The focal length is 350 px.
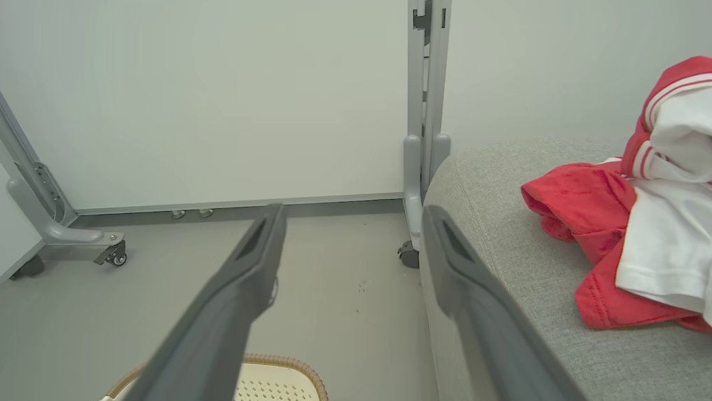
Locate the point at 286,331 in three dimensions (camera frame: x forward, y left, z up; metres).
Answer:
(0.672, 0.135, -0.255)

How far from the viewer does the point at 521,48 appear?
693 mm

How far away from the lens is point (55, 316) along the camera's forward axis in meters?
0.734

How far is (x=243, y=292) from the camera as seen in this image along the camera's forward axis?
0.254ft

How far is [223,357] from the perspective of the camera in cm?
6.6

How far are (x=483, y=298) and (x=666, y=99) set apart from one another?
10.66 inches

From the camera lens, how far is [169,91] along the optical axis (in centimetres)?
74.5

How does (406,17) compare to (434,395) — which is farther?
(406,17)

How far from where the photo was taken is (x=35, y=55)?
27.20 inches

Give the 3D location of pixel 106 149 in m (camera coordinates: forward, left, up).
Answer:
(0.827, 0.633, 0.128)

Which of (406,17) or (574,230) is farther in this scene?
(406,17)

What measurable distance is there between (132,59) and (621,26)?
1.012 meters

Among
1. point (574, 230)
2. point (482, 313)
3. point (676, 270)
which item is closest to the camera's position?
point (482, 313)

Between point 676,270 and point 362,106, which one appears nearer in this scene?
point 676,270

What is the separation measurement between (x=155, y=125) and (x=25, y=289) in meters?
0.534

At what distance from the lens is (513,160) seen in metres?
0.458

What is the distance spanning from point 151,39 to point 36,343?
2.247ft

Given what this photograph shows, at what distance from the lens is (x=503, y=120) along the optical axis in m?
0.782

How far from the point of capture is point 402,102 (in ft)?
2.508

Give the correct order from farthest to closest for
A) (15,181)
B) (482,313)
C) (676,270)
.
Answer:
(15,181) > (676,270) > (482,313)

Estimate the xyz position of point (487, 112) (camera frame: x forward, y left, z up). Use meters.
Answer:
(0.771, -0.293, 0.197)

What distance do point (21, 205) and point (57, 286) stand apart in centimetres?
21.4

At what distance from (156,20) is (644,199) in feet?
2.711
